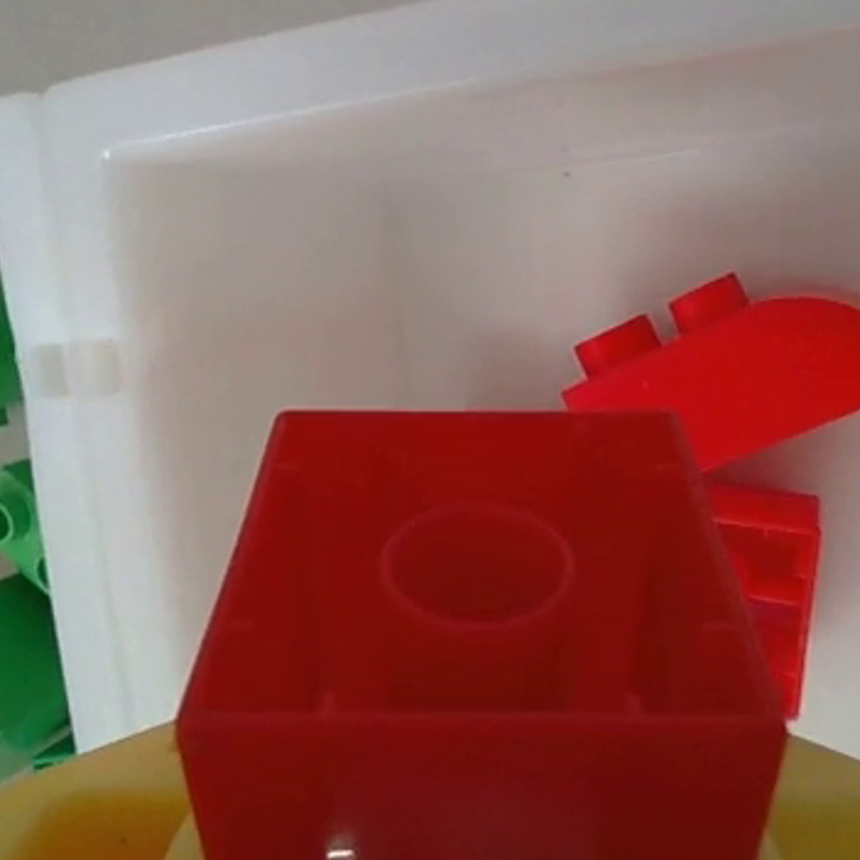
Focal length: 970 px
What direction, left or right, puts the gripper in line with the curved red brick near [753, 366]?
right
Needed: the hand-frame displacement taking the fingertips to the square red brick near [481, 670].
right: 0 mm, then up: 24 mm, then back: 16 mm
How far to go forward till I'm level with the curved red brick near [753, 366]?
52 mm
